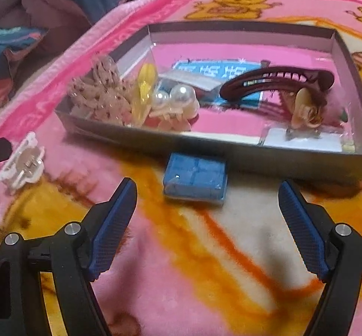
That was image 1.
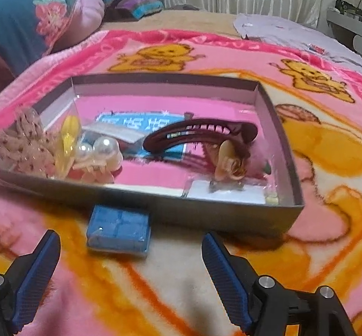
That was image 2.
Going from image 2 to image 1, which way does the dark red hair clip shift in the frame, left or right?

right

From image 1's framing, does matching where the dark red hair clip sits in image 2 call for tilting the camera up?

yes

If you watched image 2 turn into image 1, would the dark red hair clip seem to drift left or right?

right

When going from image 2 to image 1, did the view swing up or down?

down

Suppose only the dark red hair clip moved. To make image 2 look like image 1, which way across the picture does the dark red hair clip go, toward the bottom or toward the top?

toward the top

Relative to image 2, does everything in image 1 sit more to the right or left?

right

